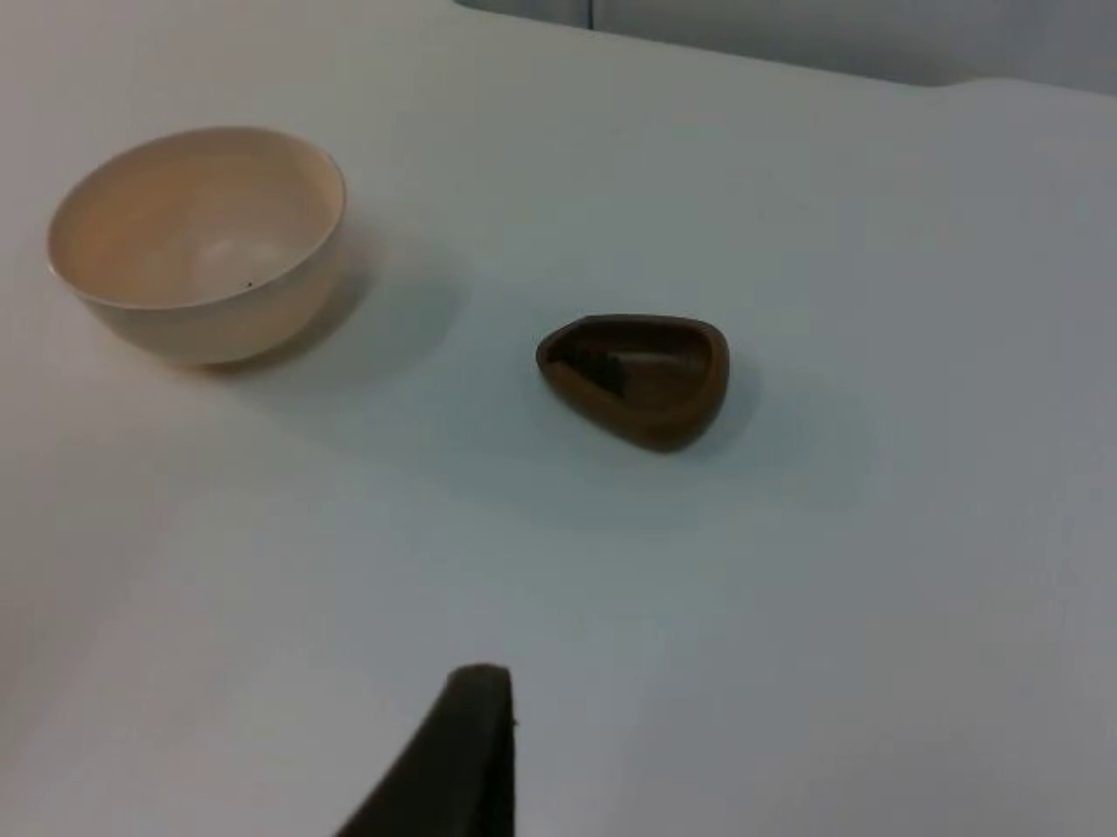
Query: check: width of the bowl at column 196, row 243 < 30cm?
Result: Yes.
